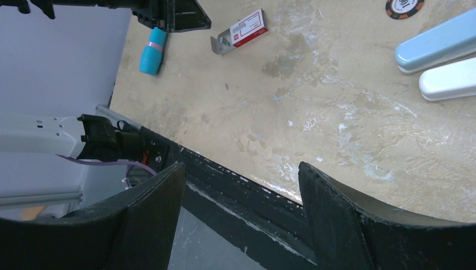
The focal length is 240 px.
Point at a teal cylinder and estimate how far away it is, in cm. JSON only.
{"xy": [152, 52], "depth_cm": 55.2}
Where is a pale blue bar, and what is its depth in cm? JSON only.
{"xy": [438, 41], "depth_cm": 24.0}
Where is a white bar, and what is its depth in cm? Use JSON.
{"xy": [449, 81], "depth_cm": 23.4}
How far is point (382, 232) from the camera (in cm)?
6.0
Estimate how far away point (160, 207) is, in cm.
10.6
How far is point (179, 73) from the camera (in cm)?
53.9
